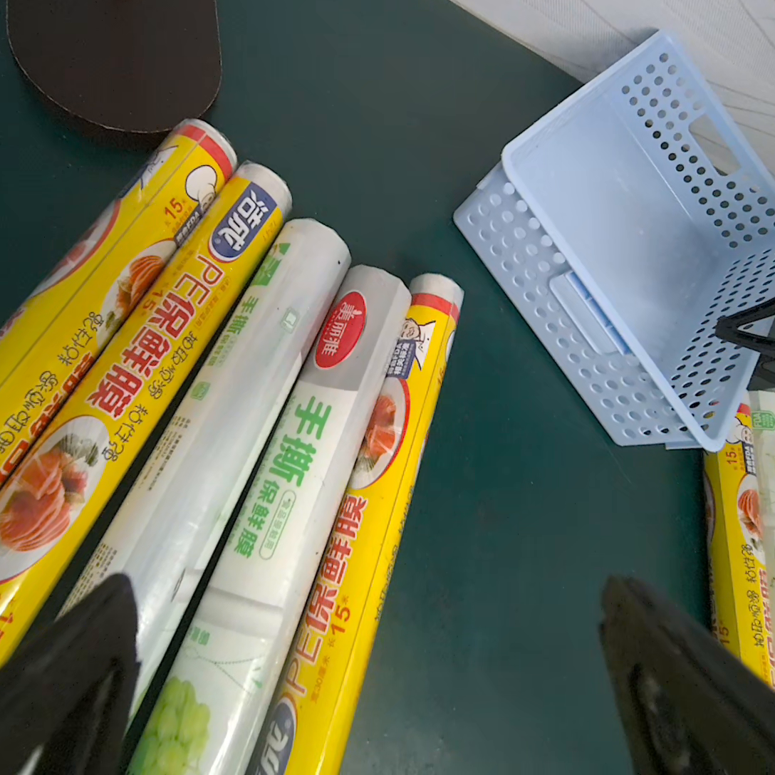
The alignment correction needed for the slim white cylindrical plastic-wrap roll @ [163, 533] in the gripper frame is 9.3cm left and 8.1cm down.
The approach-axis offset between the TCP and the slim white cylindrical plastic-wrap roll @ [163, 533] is 8.9cm.
